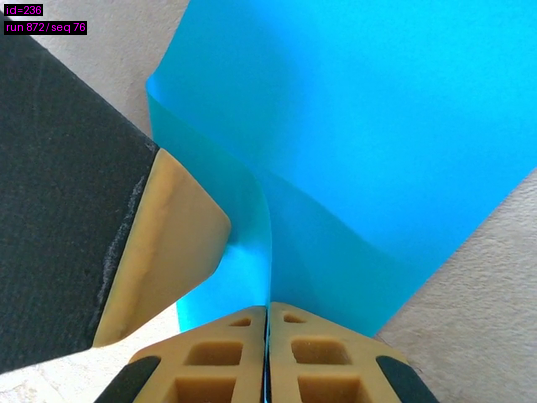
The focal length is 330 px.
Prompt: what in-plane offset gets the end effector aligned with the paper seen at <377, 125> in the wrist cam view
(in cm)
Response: right 2.6 and up 5.3

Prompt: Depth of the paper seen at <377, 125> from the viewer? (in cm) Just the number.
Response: 7.8

